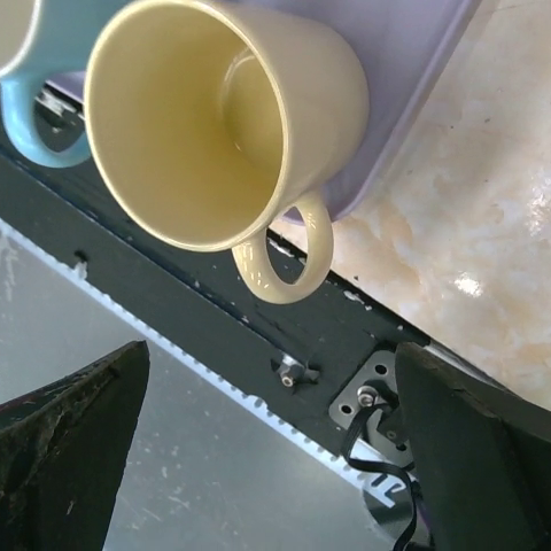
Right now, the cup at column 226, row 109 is 129 millimetres from the gripper tips.
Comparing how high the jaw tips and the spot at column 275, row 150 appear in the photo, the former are lower.
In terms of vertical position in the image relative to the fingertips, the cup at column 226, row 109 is further up.
